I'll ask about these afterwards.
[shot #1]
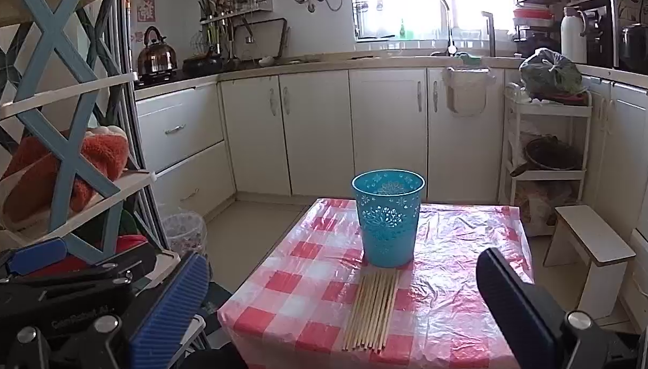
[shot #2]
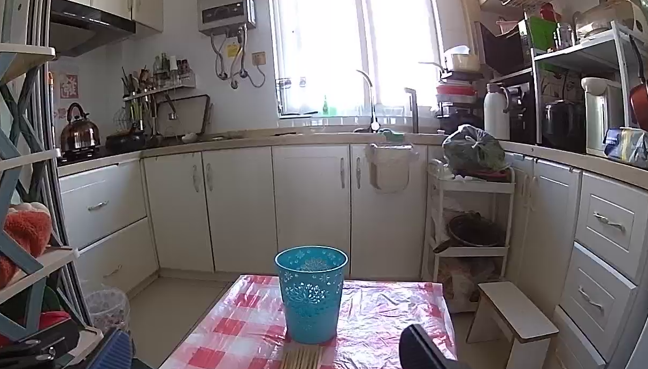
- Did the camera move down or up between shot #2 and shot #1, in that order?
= down
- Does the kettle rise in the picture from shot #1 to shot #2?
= no
